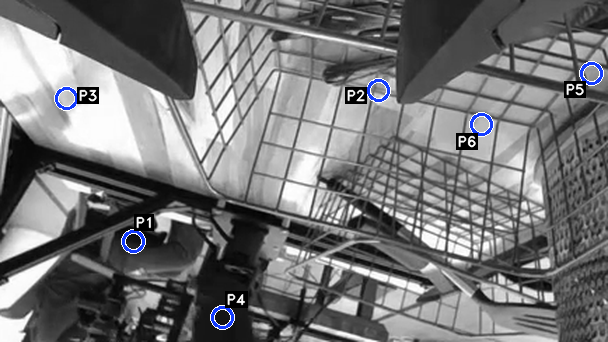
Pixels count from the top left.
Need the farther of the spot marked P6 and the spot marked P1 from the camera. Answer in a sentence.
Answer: The spot marked P1 is the farther one.
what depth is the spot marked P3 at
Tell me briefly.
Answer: 0.579 m from the camera.
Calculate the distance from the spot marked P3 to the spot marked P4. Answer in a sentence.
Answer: It comes to 0.364 m.
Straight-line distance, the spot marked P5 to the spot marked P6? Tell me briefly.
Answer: About 0.106 m.
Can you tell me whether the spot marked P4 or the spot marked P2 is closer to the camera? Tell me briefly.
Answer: Looks like the spot marked P2.
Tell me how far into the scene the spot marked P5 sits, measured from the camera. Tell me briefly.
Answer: Roughly 0.318 m from the viewpoint.
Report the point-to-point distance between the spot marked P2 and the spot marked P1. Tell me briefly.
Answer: Around 1.738 m.
